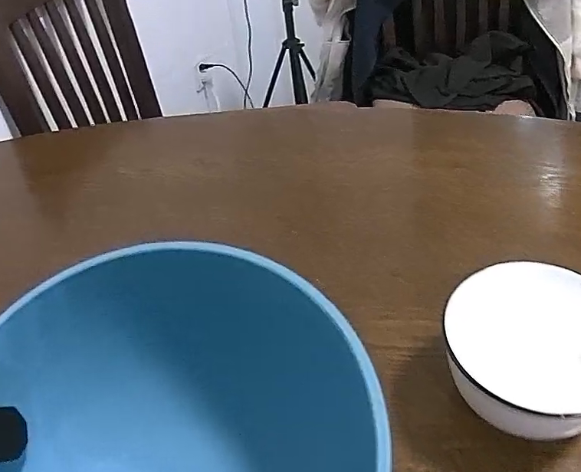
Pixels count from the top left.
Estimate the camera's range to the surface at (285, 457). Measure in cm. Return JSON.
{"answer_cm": 17.2}

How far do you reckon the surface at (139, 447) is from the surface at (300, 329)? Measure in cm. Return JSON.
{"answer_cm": 7.8}

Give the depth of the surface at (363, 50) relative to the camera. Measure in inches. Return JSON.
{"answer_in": 50.2}

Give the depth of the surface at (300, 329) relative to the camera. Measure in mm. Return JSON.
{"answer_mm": 159}

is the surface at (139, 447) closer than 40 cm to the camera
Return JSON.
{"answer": true}

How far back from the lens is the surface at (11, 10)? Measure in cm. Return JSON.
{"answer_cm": 81.9}

